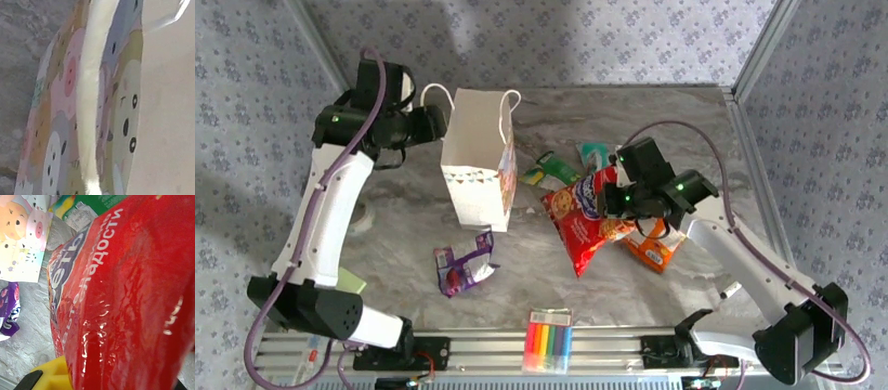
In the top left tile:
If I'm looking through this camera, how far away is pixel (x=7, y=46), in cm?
Looks like 40.4 centimetres.
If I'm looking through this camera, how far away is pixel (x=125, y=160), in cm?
Looks like 14.8 centimetres.
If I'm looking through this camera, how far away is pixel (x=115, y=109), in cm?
Looks like 16.3 centimetres.
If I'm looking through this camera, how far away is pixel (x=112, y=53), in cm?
Looks like 18.4 centimetres.
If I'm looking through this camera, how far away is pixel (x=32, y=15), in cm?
Looks like 41.9 centimetres.
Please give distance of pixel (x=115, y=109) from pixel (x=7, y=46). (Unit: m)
0.269 metres
